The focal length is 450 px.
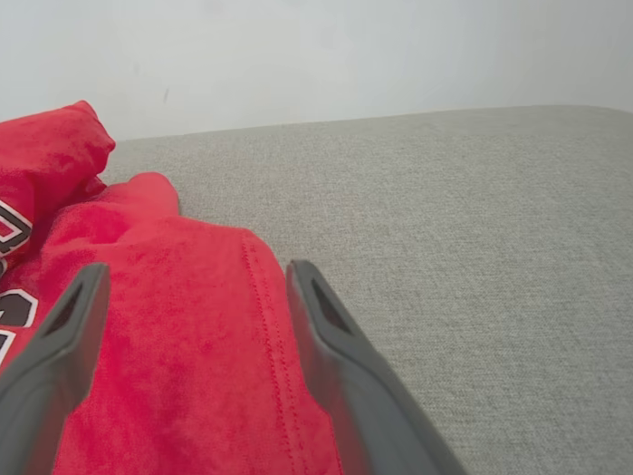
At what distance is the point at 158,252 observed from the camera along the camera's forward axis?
191 millimetres

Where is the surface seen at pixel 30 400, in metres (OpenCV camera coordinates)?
(-0.046, 0.027, 0.063)

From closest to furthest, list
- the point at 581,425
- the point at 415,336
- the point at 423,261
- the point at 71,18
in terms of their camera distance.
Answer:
the point at 581,425 → the point at 415,336 → the point at 423,261 → the point at 71,18

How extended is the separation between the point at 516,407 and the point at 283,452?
0.292 ft

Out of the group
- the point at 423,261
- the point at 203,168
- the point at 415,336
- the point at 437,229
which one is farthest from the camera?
the point at 203,168

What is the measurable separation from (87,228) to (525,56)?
1.833 ft

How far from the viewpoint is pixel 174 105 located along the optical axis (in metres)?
0.57

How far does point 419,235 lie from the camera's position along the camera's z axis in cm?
26.2

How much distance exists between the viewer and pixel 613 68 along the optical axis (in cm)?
60.4

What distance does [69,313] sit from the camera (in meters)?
0.08

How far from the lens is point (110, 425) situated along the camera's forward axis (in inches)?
6.12

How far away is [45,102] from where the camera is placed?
0.54 metres

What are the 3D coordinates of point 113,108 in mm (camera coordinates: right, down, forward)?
(-269, -176, 560)

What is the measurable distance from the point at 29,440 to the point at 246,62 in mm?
556

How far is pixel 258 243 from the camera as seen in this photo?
0.718 feet

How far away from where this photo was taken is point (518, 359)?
0.20 metres

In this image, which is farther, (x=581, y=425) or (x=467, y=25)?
(x=467, y=25)

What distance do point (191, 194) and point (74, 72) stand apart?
1.216ft

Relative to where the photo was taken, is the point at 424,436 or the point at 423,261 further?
the point at 423,261

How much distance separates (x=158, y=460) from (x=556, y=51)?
0.62 metres

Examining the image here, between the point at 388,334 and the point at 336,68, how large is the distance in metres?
0.44

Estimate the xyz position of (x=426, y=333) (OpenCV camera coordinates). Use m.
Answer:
(0.047, 0.042, 0.205)
